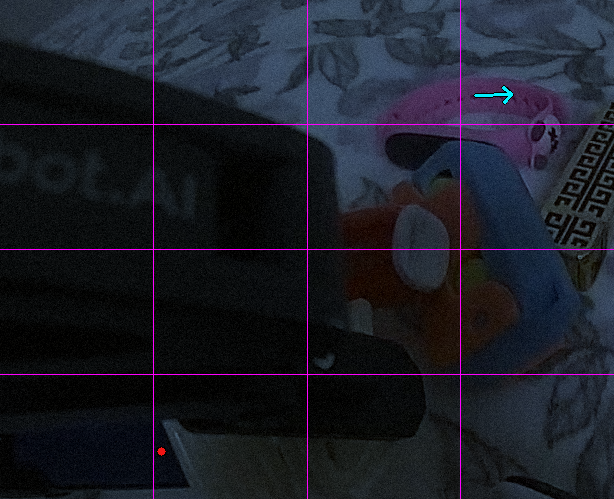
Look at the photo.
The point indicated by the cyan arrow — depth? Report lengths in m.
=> Around 0.207 meters
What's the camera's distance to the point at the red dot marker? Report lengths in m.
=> Around 0.126 meters
